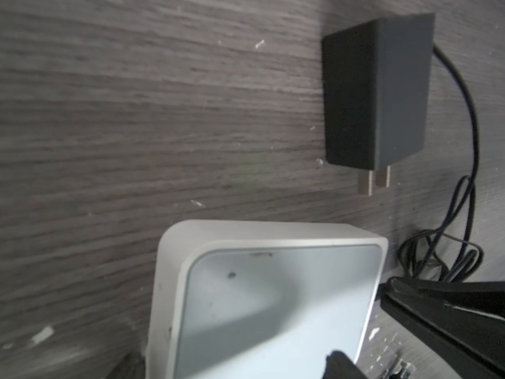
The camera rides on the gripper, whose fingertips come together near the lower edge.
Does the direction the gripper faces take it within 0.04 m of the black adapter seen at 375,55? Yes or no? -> No.
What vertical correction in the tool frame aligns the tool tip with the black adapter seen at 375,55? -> Up by 0.091 m.
